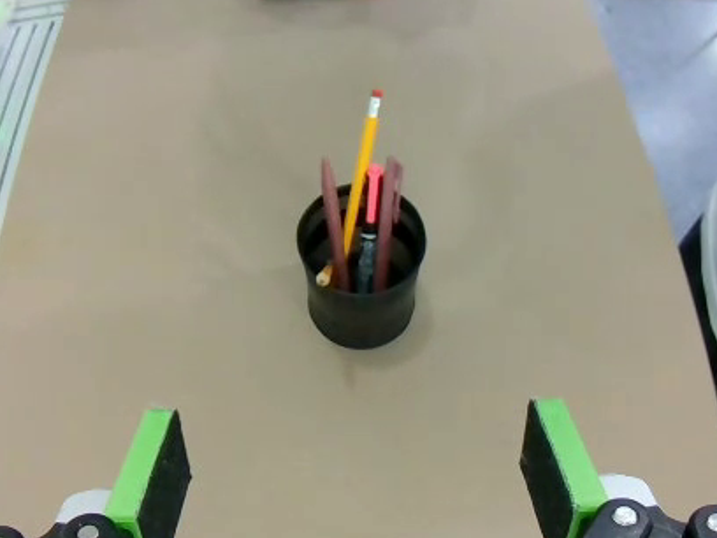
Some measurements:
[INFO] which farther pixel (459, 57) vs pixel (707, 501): Pixel (459, 57).
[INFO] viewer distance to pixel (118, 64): 61.2 cm.
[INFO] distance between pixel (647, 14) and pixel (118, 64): 201.0 cm.
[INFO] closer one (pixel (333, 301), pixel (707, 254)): Pixel (333, 301).
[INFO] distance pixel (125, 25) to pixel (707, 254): 68.4 cm.
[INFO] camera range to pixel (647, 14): 199.7 cm.
